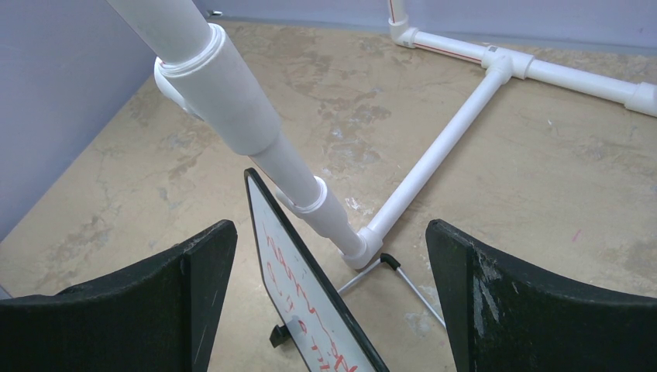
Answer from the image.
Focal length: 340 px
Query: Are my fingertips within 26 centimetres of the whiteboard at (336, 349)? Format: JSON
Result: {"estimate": true}
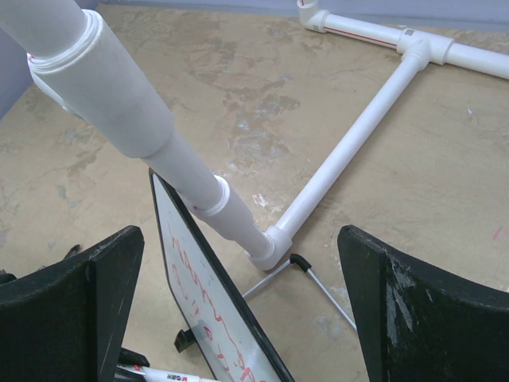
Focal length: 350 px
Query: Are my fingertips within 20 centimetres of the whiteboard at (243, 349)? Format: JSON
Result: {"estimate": true}
